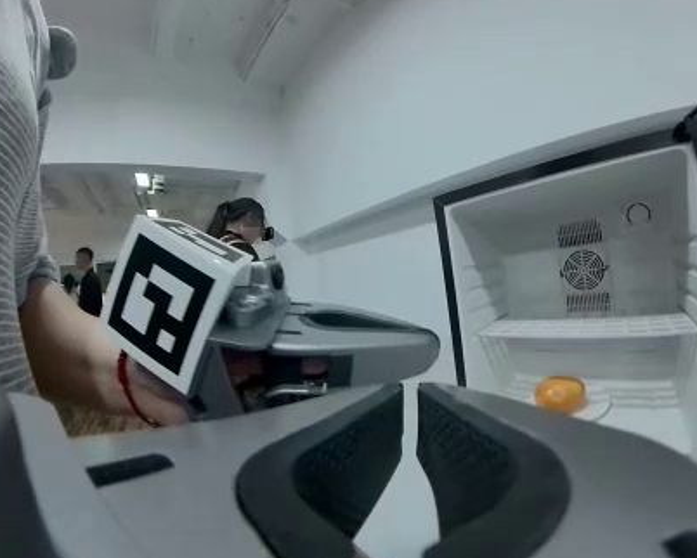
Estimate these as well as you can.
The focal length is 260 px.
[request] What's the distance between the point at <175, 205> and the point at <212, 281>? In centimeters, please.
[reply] 531.3 cm
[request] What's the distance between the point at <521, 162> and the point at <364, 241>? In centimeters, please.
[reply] 108.9 cm
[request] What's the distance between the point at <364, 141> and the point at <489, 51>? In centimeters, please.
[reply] 86.7 cm
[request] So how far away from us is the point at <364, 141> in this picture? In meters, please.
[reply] 1.480 m
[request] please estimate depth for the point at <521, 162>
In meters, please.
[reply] 0.837 m
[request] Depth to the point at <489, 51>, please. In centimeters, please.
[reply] 77.2 cm
